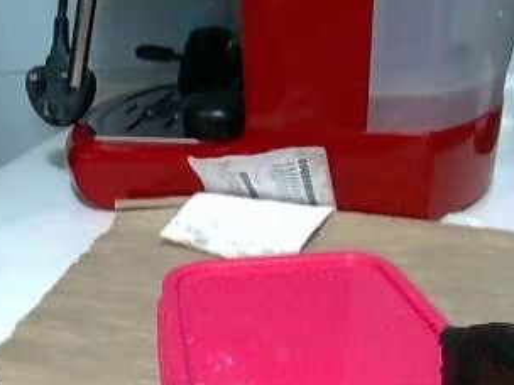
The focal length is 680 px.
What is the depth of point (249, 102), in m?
0.367
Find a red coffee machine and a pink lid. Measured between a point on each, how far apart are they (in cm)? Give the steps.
Red coffee machine: at (350, 93), depth ≈ 34.6 cm
Pink lid: at (301, 380), depth ≈ 13.3 cm
Difference in the image plane ≈ 13.2 cm
Depth difference = 34.6 - 13.3 = 21.3 cm
Straight-line distance = √(difference in the image plane² + depth difference²) = √(13.2² + 21.3²) = 25.1 cm
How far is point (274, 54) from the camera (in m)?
0.351
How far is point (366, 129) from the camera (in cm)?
35.1
